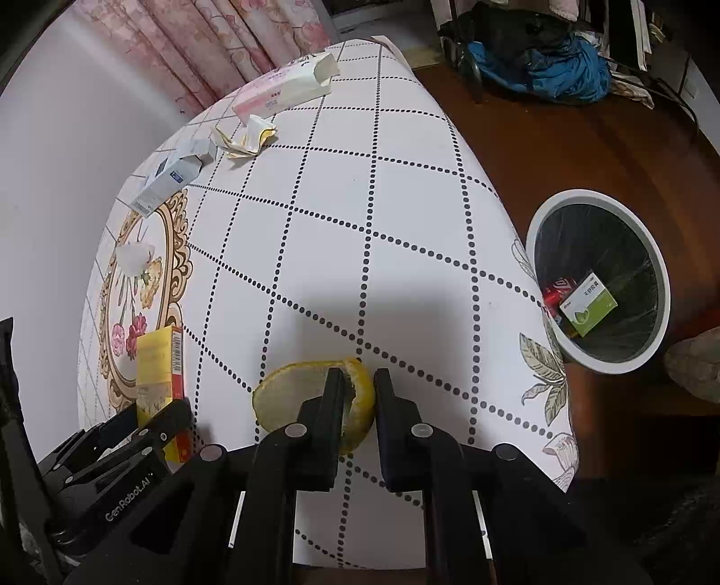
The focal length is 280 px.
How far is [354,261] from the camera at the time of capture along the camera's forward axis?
0.150 meters

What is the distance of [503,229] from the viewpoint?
0.129m

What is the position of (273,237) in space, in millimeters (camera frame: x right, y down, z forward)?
(-56, -45, 175)

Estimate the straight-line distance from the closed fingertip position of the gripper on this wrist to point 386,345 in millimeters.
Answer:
22

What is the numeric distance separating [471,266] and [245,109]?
27.1cm

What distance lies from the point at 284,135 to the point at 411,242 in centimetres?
16.8

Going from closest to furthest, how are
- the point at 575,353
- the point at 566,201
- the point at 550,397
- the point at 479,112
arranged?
the point at 550,397, the point at 575,353, the point at 566,201, the point at 479,112

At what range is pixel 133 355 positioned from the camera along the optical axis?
0.653 ft

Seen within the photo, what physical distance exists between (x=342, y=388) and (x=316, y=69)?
287mm

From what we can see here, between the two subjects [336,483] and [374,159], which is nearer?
[336,483]

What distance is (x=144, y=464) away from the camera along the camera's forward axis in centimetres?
8.4

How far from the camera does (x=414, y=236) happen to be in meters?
0.143

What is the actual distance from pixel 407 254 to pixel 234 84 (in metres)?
0.947

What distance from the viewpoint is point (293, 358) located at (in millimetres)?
145

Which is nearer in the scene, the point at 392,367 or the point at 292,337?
the point at 392,367

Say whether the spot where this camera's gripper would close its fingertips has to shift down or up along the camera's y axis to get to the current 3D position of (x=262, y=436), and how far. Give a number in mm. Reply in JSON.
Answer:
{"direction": "down", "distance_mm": 37}

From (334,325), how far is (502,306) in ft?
0.278

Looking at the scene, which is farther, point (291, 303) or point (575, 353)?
point (575, 353)

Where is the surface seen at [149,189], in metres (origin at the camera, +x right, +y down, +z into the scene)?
(-0.240, -0.134, 0.232)

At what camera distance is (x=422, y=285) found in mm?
134

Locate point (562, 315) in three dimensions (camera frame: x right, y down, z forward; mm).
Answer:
(339, 16, 370)

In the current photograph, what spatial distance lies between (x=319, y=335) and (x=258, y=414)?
52 millimetres

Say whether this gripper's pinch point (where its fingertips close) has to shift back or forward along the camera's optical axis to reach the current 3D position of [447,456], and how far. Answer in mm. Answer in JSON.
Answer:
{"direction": "back", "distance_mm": 65}

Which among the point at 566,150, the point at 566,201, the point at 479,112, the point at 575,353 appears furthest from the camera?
the point at 479,112

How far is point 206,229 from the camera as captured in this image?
0.205m

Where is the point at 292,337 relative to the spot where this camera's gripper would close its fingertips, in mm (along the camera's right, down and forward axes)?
(-37, -19, 19)

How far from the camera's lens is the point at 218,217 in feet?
0.670
